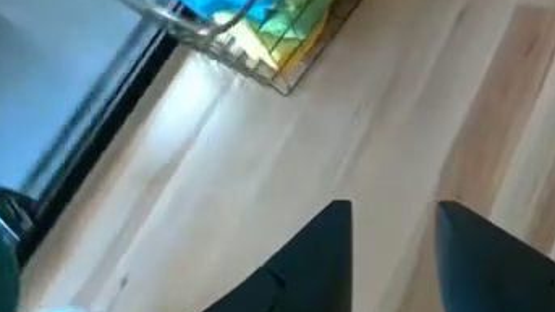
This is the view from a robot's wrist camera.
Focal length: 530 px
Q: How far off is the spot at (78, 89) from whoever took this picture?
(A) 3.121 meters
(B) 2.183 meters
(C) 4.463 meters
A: B
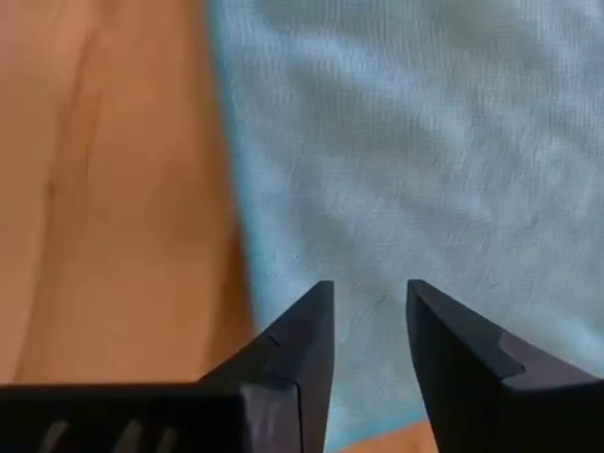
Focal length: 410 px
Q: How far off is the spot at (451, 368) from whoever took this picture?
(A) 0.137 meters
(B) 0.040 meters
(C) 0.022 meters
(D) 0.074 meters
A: D
